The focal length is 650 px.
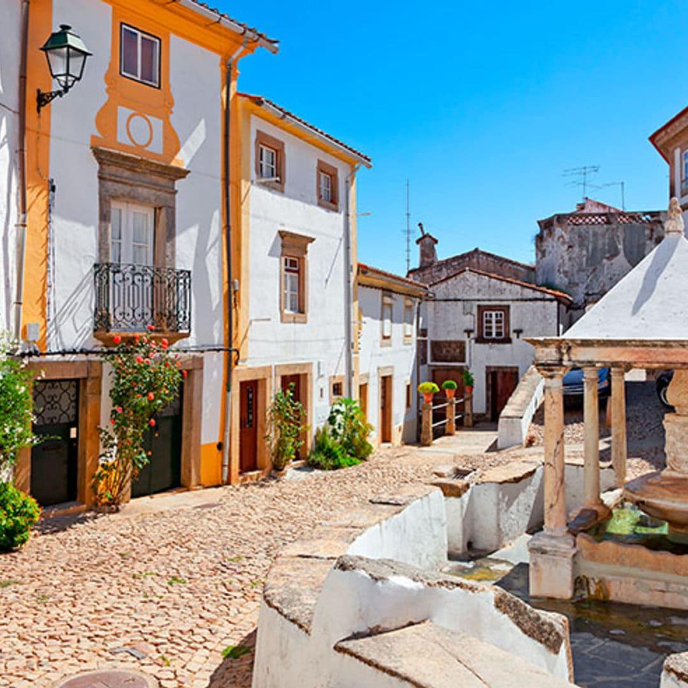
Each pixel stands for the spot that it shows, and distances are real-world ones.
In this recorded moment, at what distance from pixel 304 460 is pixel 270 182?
6.49 meters

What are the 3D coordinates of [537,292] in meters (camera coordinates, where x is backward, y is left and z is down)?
(-27.52, -8.17, -2.17)

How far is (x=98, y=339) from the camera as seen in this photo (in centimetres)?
1068

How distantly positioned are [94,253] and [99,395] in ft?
7.71

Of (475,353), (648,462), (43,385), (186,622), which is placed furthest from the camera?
(475,353)

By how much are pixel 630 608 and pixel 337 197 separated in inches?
506

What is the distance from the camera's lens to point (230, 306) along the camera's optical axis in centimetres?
1316

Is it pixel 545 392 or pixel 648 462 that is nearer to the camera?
pixel 545 392

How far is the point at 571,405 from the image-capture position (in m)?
21.5

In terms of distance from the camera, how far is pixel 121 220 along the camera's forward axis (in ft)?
37.6

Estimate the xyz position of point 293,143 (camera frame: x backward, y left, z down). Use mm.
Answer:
(-15336, 1193, -4720)

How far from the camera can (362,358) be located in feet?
64.2

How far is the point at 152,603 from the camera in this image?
6363 mm

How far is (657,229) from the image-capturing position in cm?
2961

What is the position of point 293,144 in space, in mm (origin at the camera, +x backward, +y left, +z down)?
(-15336, 1193, -4705)

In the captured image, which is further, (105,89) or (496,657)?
(105,89)

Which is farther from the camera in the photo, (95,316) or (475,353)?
(475,353)

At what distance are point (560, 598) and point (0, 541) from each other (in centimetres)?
671

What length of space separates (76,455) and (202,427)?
8.27ft

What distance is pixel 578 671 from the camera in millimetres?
5242

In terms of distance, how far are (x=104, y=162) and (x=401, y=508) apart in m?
7.69

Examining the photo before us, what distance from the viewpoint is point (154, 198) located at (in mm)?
11695

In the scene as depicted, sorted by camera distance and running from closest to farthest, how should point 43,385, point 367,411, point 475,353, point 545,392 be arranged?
1. point 545,392
2. point 43,385
3. point 367,411
4. point 475,353
